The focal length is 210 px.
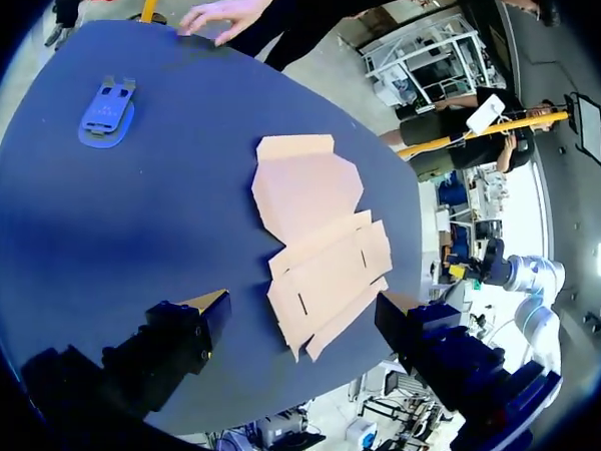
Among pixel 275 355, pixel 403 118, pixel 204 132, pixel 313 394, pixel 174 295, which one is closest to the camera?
pixel 174 295

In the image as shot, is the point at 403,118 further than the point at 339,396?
Yes

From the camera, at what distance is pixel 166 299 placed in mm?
212

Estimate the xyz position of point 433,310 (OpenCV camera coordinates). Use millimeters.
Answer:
(59, 39, 76)

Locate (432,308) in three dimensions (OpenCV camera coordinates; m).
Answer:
(0.060, 0.039, 0.079)

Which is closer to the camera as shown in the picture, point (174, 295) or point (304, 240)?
point (174, 295)

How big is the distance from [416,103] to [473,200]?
7.311ft

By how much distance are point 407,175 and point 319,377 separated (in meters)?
0.705

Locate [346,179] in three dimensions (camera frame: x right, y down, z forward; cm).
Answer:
(9.9, -9.9, 44.4)

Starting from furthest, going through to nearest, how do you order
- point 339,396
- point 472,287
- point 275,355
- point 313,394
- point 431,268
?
point 472,287 → point 431,268 → point 339,396 → point 313,394 → point 275,355

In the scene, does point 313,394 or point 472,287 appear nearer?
point 313,394

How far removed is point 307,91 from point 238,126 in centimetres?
20.9

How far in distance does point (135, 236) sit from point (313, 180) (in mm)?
301

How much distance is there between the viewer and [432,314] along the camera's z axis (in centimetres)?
7.3

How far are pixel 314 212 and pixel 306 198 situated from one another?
2.9cm

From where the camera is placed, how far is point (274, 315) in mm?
308

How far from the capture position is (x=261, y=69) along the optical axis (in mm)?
328

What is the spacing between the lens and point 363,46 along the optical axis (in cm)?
224.5

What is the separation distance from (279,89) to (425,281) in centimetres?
232.2

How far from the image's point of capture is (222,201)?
0.274 metres

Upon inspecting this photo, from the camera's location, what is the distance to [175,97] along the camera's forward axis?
228 millimetres

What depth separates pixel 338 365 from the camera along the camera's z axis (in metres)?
0.390

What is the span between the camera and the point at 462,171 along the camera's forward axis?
3.365 m
